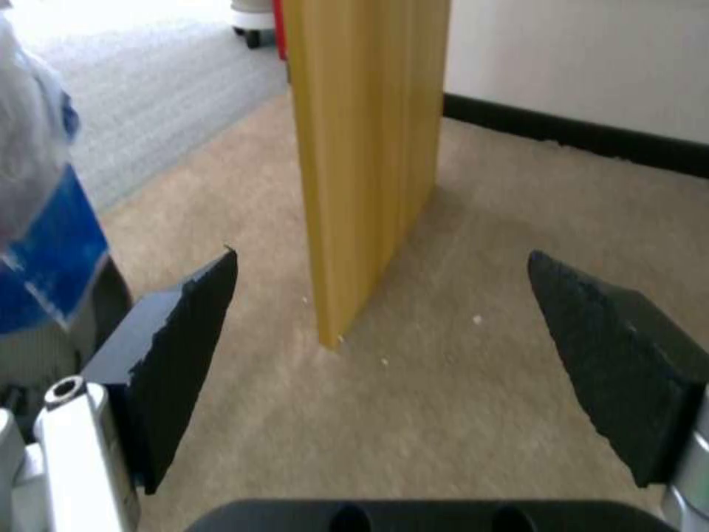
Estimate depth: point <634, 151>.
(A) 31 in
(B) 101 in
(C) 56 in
A
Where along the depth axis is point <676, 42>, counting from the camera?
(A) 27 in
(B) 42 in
A
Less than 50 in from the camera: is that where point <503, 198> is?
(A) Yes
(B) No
A
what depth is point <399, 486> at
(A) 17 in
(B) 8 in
A
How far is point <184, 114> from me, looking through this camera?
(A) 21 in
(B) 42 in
B
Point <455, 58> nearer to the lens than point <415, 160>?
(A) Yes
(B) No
B
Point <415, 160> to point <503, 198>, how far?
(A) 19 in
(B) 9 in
B
